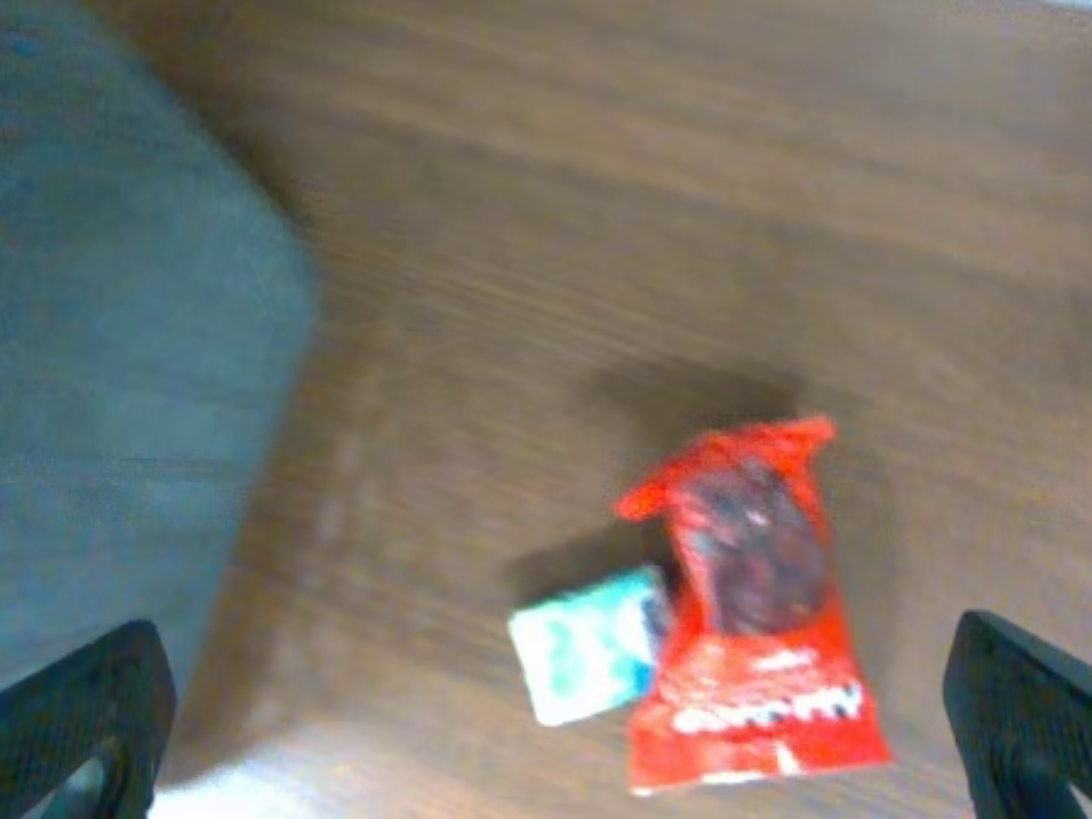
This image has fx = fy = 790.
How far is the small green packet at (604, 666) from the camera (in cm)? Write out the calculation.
Real size ~ 5.4 cm
Endpoints: (580, 593), (618, 706)
Size in the image = sqrt((618 - 580)**2 + (706 - 593)**2) = 119 px
Depth = focal length * real size / size in the image = 790 * 5.4 / 119 = 35.8 cm
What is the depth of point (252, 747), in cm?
42.1
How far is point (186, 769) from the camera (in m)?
0.426
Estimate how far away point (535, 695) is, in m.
0.370
